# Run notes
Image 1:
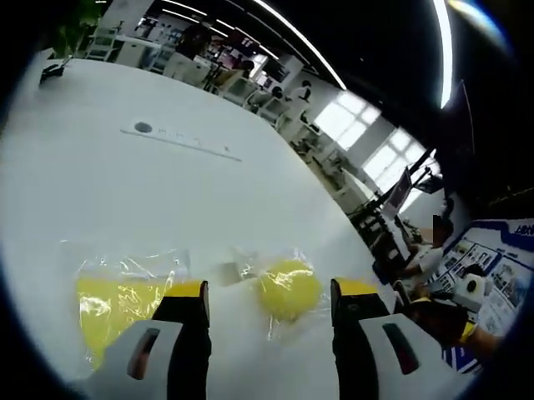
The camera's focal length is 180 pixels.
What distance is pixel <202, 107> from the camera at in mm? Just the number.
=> 533
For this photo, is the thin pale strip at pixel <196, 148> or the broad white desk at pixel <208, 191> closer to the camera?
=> broad white desk
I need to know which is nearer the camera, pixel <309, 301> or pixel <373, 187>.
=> pixel <309, 301>
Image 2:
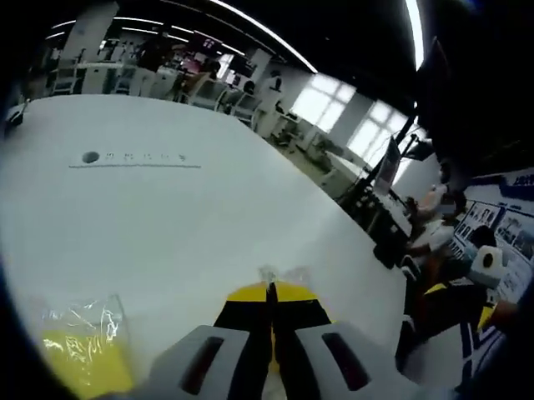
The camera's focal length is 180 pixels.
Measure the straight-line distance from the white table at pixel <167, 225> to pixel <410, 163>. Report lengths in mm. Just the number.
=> 4642
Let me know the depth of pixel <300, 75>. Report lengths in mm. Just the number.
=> 4737
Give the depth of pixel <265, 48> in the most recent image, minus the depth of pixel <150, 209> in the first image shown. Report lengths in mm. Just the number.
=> 4269
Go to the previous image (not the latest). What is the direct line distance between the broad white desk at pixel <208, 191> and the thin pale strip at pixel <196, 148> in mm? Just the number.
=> 127
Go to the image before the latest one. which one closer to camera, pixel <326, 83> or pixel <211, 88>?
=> pixel <211, 88>
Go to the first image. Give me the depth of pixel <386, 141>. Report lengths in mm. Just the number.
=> 3829
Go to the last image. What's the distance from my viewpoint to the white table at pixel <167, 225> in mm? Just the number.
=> 208
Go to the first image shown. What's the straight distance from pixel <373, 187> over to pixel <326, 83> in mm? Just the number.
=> 3927
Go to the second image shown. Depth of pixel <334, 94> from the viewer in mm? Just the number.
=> 4237
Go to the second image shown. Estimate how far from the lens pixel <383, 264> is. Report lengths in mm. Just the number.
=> 425
